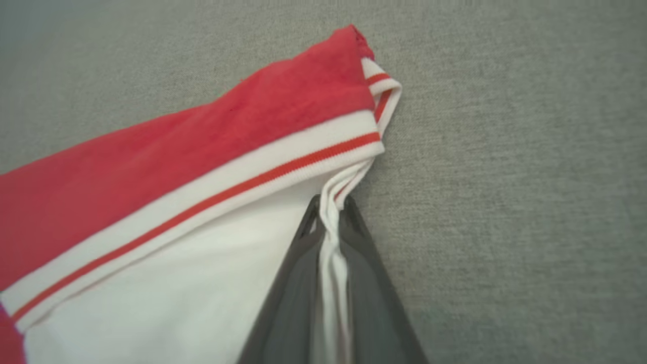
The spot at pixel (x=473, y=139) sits 95 millimeters from the camera.
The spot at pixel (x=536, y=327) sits 71 millimeters from the camera.
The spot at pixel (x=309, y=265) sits 71 millimeters from the camera.
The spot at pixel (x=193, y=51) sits 164 millimeters from the camera.
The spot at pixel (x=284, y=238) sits 97 millimeters from the camera.
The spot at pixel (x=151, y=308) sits 101 millimeters from the camera.
